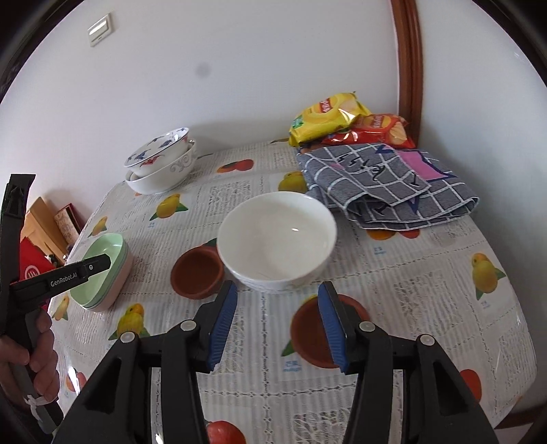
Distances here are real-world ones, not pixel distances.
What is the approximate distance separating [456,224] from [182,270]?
0.409 m

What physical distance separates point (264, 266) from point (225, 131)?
17.04 inches

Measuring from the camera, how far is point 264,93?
45.3 centimetres

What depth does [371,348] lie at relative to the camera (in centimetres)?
6.3

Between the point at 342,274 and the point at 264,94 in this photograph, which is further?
the point at 264,94

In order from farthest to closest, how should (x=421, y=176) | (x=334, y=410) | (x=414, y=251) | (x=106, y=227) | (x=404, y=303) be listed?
(x=106, y=227) > (x=421, y=176) > (x=414, y=251) > (x=404, y=303) > (x=334, y=410)

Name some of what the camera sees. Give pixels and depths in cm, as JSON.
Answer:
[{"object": "white bowl", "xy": [277, 239], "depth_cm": 25.9}, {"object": "grey checked cloth", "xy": [386, 184], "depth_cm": 28.8}, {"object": "brown clay bowl", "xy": [197, 273], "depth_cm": 24.4}]

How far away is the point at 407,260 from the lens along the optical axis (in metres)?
0.227

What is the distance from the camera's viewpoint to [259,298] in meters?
0.230

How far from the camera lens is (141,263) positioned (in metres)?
0.294

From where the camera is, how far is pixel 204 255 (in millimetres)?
250

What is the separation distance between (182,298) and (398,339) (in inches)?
9.78

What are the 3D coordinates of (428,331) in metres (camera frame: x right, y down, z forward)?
(0.160, 0.104, 0.163)

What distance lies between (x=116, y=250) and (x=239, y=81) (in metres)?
0.474

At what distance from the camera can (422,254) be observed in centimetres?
22.8

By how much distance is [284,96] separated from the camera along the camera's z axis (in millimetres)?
463

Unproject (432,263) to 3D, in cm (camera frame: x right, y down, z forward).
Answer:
(19.9, 3.9, 21.5)

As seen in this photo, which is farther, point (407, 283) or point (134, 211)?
point (134, 211)
